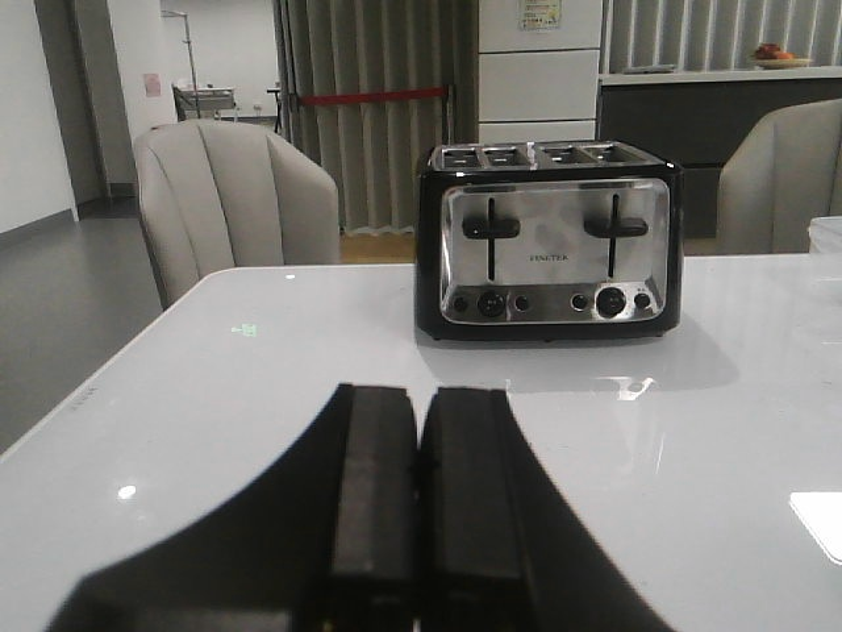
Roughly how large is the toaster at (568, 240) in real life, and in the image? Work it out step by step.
True size ≈ 24.9 cm
Opposite edges: (416, 240), (680, 240)
Apparent size = 680 − 416 = 264 px
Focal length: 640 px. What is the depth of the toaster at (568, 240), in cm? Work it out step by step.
Distance from the camera = focal length × true size / apparent size = 640 × 24.9 / 264 = 60.4 cm
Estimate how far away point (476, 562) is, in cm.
7.2
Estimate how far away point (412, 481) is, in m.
0.089
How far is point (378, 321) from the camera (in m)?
0.717
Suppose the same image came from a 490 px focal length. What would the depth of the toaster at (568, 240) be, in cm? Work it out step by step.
Distance from the camera = focal length × true size / apparent size = 490 × 24.9 / 264 = 46.2 cm
